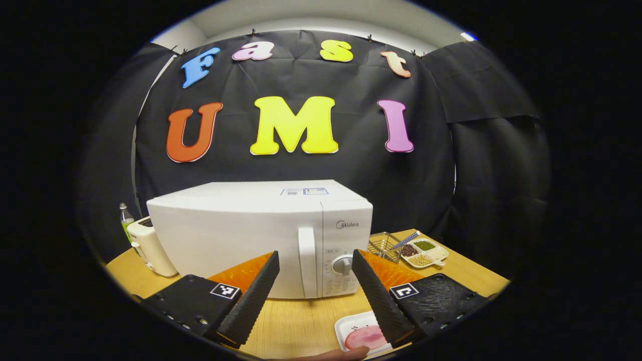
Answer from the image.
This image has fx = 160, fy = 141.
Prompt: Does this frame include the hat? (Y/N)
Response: N.

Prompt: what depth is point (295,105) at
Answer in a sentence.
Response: It's 0.581 meters away.

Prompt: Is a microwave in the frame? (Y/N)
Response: Y.

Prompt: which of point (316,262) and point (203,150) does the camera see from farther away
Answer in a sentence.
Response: Point (203,150) is more distant.

